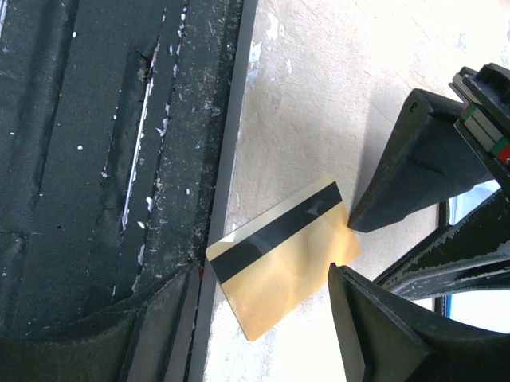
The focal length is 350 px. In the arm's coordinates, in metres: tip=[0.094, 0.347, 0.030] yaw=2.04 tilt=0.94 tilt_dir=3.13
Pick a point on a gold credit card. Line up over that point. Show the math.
Gold credit card: pixel (270, 259)
Where the gripper would land: (240, 249)
Gap right in the image ≈ 0.017 m
Gap up in the image ≈ -0.005 m
Image right, in the arm's axes = (cos(yaw), sin(yaw)) = (cos(2.04), sin(2.04)) = (-0.452, 0.892)
Image up, in the arm's axes = (-sin(yaw), cos(yaw)) = (-0.892, -0.452)
Move = gap right · image right + gap up · image up = 0.017 · (-0.452, 0.892) + (-0.005) · (-0.892, -0.452) = (-0.003, 0.017) m
Goal = tip + move = (0.094, 0.347) + (-0.003, 0.017) = (0.091, 0.364) m
Length of the move = √((-0.003)² + 0.017²) = 0.017 m
Lined up already (within 0.02 m)? 0.017 < 0.02, so yes
